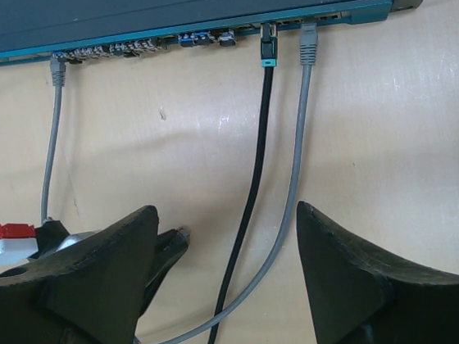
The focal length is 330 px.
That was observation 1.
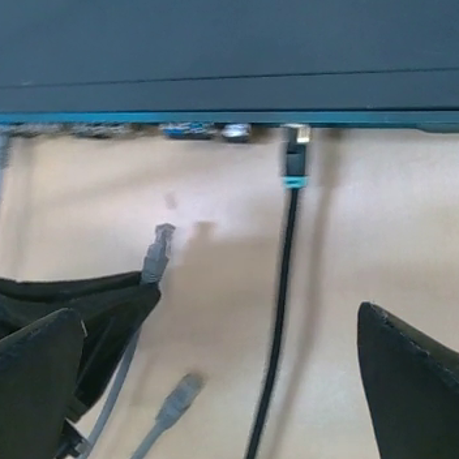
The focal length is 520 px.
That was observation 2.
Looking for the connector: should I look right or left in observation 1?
right
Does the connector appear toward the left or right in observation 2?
left
